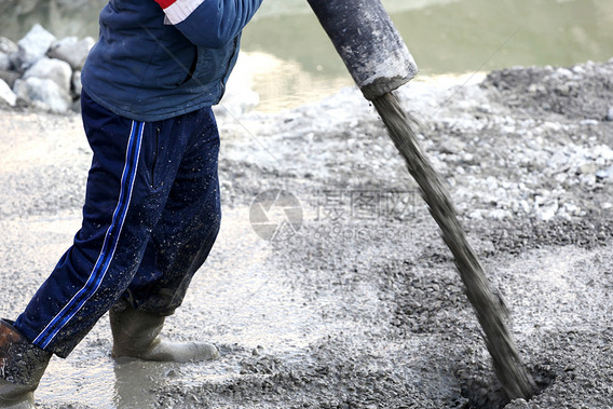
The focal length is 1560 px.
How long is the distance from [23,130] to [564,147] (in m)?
3.14

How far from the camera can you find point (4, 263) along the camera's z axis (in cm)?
668

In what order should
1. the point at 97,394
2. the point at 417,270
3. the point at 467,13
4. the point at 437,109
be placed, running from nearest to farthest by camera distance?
the point at 97,394 → the point at 417,270 → the point at 437,109 → the point at 467,13

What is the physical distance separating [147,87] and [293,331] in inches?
73.3

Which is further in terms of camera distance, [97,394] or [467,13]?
[467,13]

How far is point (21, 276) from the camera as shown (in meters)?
6.51

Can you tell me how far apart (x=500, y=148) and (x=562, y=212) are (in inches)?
52.8

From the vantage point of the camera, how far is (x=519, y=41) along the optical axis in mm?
14481

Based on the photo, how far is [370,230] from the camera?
7.45 m

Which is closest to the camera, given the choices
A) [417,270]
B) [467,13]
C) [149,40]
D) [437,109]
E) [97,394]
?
[149,40]

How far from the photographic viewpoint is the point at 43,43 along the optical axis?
37.7 feet

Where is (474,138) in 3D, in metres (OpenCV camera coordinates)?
(0.98, -0.39, 9.15)

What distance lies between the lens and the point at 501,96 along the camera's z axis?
10.4 metres

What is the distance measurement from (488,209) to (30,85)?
13.4 ft

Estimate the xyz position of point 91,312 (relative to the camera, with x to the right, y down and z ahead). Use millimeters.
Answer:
(-626, 314, 4548)

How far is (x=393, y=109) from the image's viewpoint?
5018 millimetres

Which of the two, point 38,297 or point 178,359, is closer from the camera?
point 38,297

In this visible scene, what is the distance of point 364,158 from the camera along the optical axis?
8834 mm

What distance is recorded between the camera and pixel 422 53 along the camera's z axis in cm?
1394

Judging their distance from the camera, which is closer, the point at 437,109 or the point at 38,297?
the point at 38,297

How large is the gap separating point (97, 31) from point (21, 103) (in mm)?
4913

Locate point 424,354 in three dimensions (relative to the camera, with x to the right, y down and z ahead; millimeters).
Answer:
(425, 540, 5607)

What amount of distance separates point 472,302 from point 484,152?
3799mm
